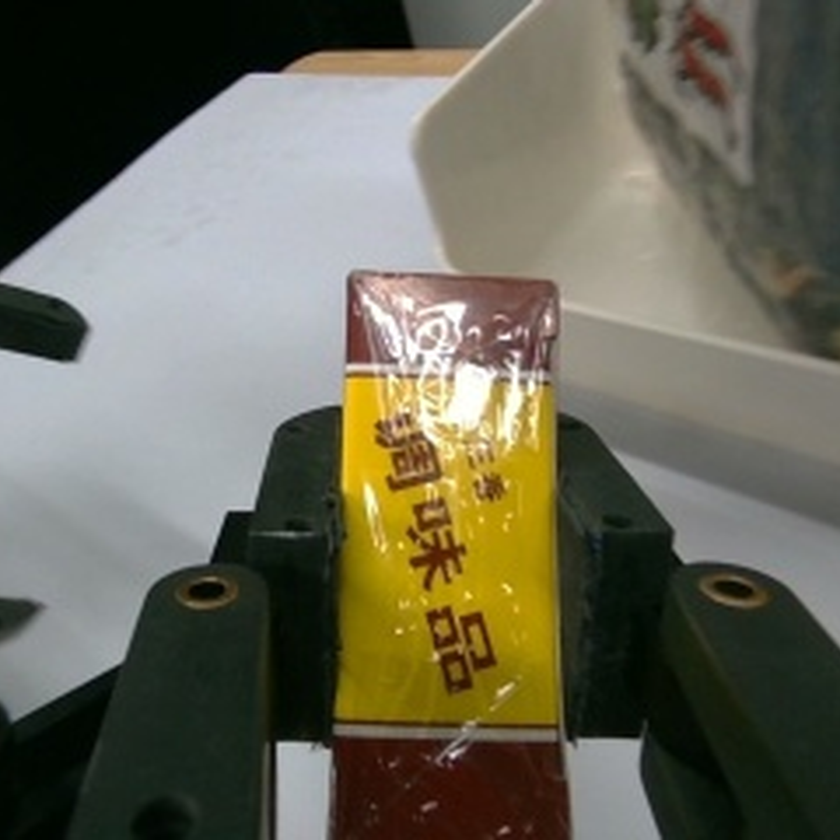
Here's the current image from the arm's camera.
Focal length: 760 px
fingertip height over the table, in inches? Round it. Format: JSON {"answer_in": 5}
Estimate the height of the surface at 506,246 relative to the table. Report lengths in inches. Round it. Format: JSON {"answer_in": 1}
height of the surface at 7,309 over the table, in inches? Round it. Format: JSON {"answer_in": 4}
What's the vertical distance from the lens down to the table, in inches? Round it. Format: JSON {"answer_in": 8}
